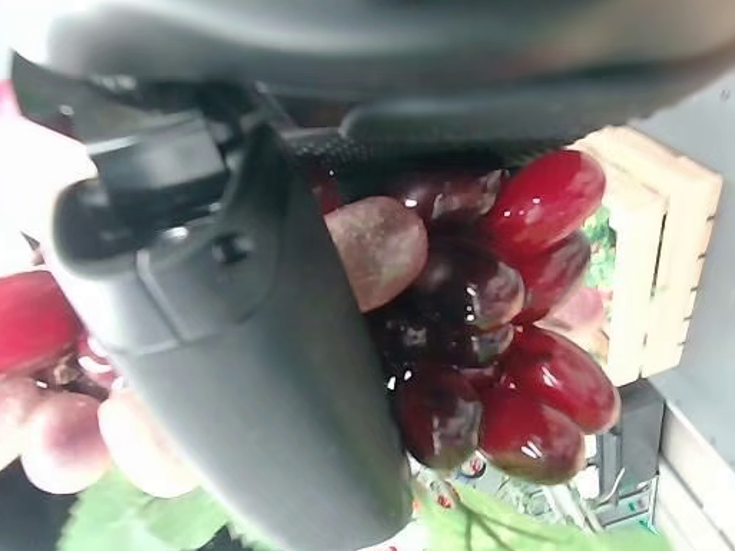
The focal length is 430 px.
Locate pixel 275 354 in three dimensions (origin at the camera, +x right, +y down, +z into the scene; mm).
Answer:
(-12, 10, 56)

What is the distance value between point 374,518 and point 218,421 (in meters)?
0.04

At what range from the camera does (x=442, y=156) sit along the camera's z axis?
89 millimetres

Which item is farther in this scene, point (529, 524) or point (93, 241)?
point (529, 524)

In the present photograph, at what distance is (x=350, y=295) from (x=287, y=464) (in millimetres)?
28

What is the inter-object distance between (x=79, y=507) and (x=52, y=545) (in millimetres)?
18

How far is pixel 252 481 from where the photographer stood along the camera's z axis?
0.213ft

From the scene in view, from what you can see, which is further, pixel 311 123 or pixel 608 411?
pixel 608 411

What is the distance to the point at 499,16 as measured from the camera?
1.78 inches

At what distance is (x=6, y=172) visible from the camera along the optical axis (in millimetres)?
81

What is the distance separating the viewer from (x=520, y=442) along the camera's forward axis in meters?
0.09

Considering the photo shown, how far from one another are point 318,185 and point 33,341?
2.85 inches

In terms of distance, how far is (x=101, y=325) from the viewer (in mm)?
51

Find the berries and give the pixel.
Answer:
[493, 321]

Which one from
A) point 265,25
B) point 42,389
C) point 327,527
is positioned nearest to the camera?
point 265,25

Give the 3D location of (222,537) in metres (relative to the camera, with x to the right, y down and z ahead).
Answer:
(-0.057, 0.102, 0.164)

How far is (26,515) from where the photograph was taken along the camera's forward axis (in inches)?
4.66

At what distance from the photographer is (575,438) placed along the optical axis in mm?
95
